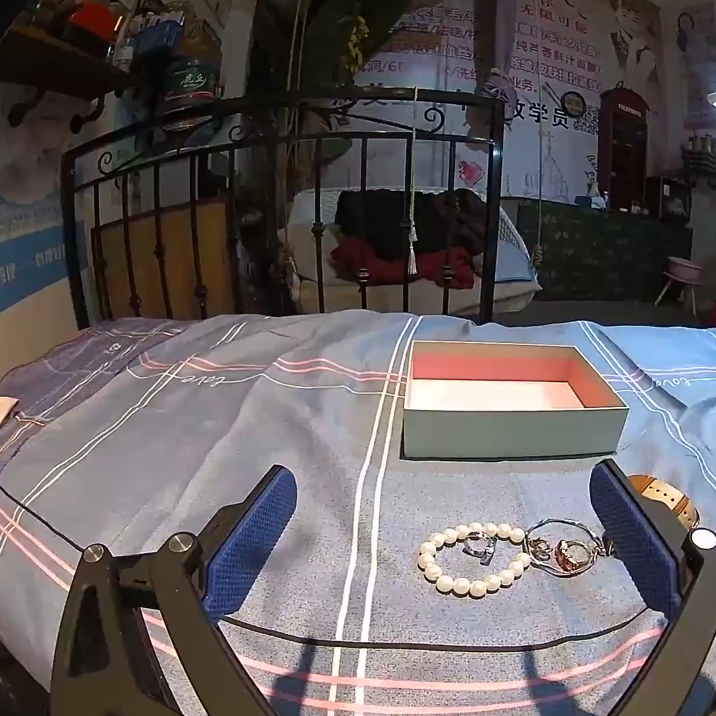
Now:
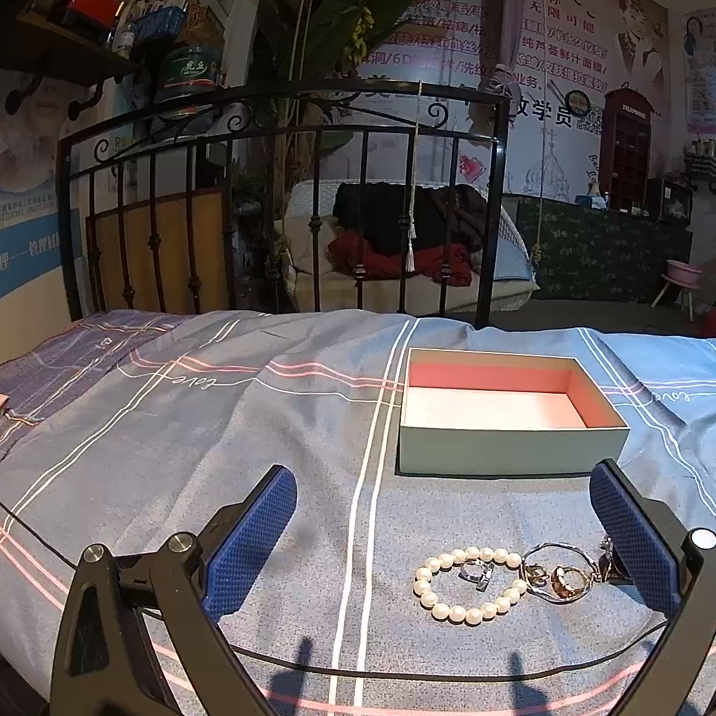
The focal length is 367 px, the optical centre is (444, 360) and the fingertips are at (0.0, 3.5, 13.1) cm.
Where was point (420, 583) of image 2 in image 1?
[424, 557]
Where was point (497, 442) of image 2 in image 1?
[498, 423]
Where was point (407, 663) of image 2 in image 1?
[410, 633]
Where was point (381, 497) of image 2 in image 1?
[386, 479]
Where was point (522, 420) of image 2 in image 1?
[523, 404]
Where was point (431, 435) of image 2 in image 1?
[436, 417]
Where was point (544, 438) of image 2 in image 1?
[545, 418]
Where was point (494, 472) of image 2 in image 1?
[498, 455]
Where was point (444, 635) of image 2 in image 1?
[448, 607]
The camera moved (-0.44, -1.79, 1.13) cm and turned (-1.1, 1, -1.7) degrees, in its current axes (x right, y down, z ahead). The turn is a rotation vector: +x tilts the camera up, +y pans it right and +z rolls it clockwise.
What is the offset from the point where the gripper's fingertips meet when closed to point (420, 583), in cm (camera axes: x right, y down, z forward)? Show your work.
Same point in image 1: (424, 557)
Lens distortion: too large to triangulate
Depth ~ 18.5 cm
Right of the camera ~ -1.4 cm
Down from the camera ~ 13.0 cm
From the fingertips = (right, down, depth) - fingertips = (-1.4, 13.0, 18.5) - (0.0, 3.5, 13.1) = (-1.4, 9.5, 5.4) cm
Between the fingers? no
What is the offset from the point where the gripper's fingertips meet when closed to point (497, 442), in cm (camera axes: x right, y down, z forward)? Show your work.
Same point in image 1: (498, 423)
Lens distortion: small
Corrected for the turn = (498, 423) rotated by (1.1, -1, 1.7) degrees = (490, 417)
Parallax in y = 417 - 442 = -25 px
Pixels from centre = 417 - 360 = 57 px
Depth = (focal length * move down - pixels from centre * move ahead) / parallax = (367 * (-1.79) - 57 * 1.13) / (-25) = (-656.93 - 64.41) / (-25) = -721.34 / (-25) = 28.9 cm
Right of the camera ~ 4.2 cm
Down from the camera ~ 6.6 cm
From the fingertips = (right, down, depth) - fingertips = (4.2, 6.6, 28.9) - (0.0, 3.5, 13.1) = (4.2, 3.1, 15.8) cm
Between the fingers? no
